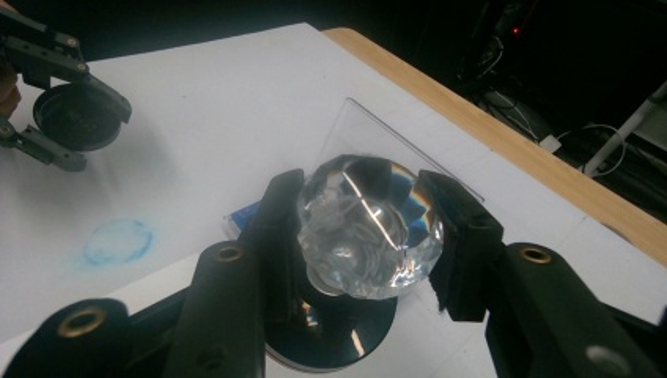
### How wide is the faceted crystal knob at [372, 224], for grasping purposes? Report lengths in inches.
The true width of the faceted crystal knob at [372, 224] is 1.3 in.

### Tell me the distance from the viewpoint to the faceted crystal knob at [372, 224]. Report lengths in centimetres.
The z-distance from the camera to the faceted crystal knob at [372, 224] is 8.1 cm.

